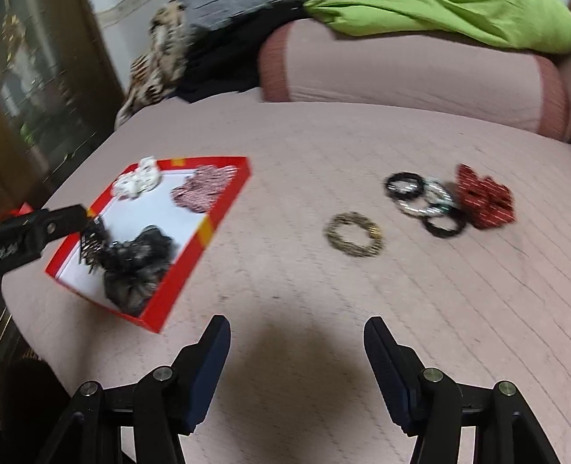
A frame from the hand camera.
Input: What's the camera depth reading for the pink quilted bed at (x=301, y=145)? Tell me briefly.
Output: 0.428 m.
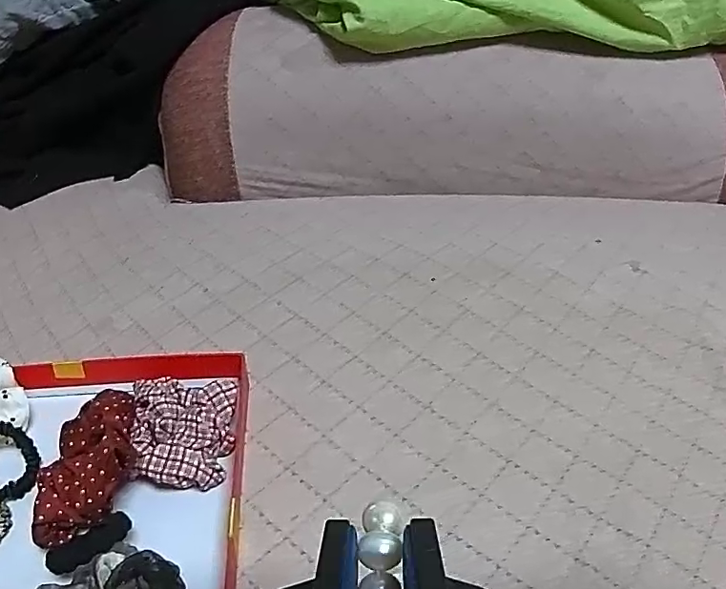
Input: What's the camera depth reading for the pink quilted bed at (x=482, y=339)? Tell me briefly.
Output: 0.444 m.
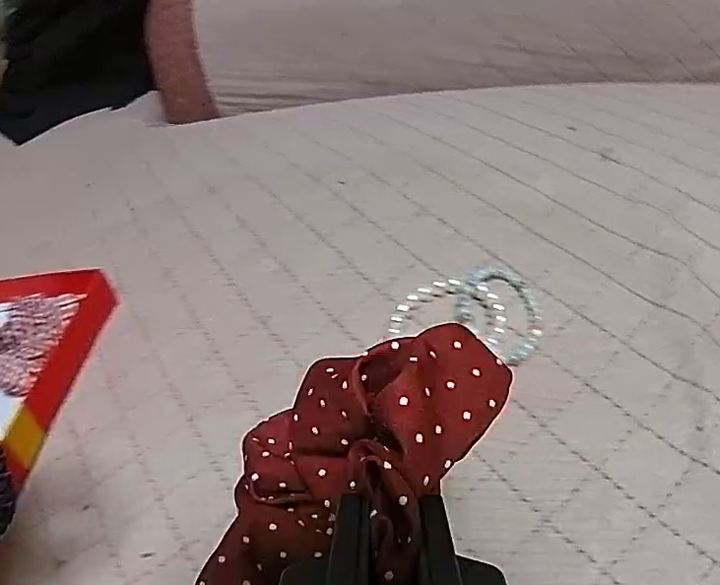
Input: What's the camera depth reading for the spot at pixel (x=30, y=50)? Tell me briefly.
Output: 0.737 m.
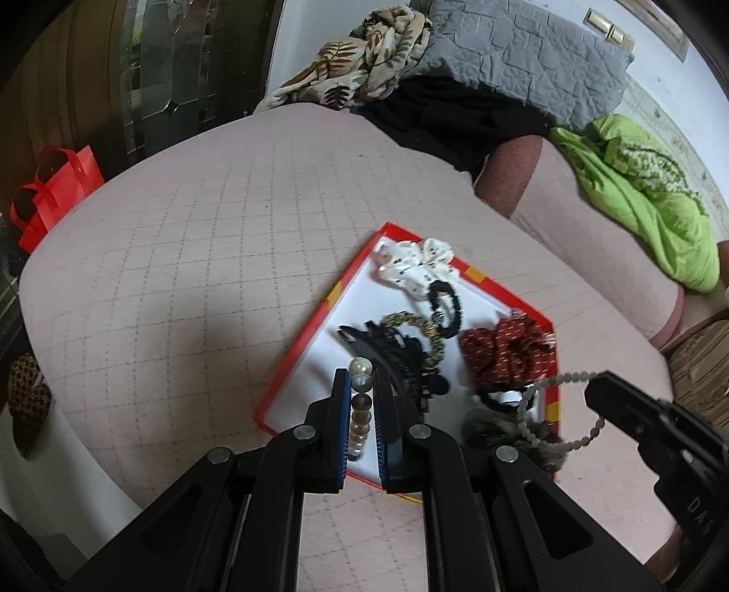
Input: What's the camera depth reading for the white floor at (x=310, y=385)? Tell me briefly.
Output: 0.207 m.
